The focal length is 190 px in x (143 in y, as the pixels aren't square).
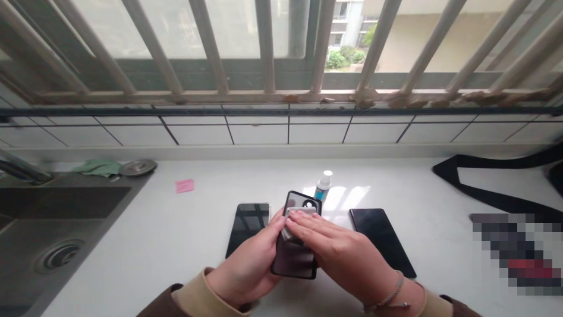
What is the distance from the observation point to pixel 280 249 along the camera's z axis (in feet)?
0.836

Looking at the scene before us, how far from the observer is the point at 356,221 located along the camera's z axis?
0.365 m

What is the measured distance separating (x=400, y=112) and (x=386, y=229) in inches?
13.84

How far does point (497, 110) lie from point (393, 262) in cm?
51.0

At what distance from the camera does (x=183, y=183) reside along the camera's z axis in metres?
0.468

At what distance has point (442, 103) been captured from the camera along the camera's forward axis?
0.440 meters

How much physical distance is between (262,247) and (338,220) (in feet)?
0.716

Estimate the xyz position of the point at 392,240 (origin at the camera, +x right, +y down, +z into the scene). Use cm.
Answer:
(20.4, 20.1, 32.3)

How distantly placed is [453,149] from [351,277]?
0.556 metres

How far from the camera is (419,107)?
17.52 inches

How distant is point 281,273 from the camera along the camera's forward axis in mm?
233

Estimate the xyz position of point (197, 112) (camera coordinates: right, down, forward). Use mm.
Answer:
(-190, -135, 458)

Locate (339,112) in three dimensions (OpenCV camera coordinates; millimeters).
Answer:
(133, -139, 456)

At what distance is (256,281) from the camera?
0.204 metres

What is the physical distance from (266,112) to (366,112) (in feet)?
0.753

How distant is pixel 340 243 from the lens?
0.215 metres

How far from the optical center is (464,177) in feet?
1.446

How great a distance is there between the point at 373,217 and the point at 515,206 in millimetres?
331
